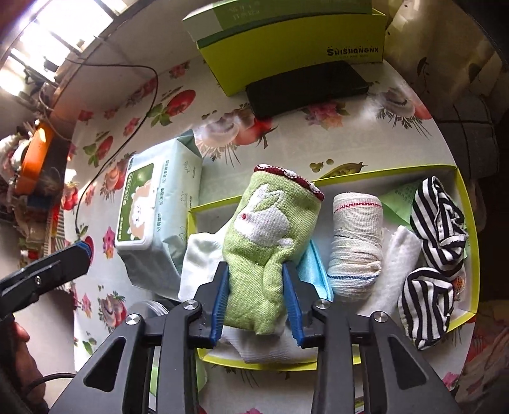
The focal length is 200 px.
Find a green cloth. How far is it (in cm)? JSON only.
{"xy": [271, 229], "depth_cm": 11.5}
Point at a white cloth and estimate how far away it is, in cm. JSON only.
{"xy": [401, 253], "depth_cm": 11.4}
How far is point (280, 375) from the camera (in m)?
0.15
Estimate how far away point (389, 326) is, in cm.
5.6
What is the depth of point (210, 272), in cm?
14.6
